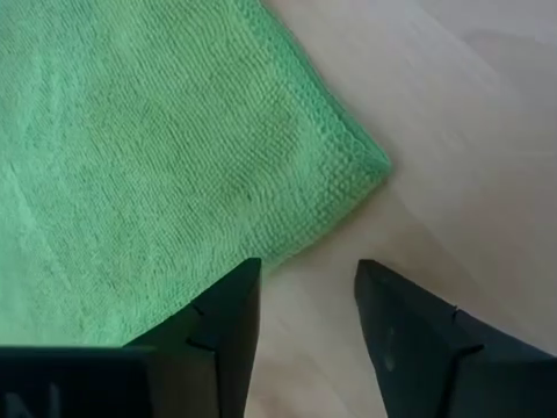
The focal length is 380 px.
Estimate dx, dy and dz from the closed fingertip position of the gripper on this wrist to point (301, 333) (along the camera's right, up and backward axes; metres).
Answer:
(-0.003, -0.019, -0.009)

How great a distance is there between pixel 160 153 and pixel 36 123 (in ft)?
0.264

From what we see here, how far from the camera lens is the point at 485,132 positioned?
0.086m

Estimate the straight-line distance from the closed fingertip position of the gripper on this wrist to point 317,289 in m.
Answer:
0.006

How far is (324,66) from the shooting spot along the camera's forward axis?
4.03 inches

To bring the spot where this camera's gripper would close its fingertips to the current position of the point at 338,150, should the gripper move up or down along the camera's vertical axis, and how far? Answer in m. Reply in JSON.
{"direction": "up", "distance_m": 0.036}

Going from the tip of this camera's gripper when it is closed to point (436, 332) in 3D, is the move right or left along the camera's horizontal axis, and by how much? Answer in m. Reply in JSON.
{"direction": "right", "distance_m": 0.017}

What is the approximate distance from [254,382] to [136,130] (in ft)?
0.336

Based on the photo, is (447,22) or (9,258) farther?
(9,258)

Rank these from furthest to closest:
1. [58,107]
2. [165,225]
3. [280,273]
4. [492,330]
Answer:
1. [58,107]
2. [165,225]
3. [280,273]
4. [492,330]

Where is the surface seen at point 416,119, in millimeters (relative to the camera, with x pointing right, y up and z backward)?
(34, 22, -93)

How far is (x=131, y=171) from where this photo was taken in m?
0.146

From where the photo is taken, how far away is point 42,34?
0.538ft

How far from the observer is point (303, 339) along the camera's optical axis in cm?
11.8

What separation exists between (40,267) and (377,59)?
0.186 meters

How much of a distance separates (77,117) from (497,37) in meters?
0.153

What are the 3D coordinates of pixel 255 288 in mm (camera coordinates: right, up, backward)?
(-5, -19, -88)

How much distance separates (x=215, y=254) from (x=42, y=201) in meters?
0.105

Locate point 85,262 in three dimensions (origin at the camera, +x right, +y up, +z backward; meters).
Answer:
(-0.087, -0.024, -0.169)

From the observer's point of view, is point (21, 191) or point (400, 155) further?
point (21, 191)

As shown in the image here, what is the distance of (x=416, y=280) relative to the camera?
0.323ft

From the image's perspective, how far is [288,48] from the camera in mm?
108

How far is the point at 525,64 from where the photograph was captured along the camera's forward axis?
80 millimetres

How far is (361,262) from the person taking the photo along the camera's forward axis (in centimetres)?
10.3

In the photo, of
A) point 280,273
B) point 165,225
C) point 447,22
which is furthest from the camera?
point 165,225

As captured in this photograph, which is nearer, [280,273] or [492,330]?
[492,330]
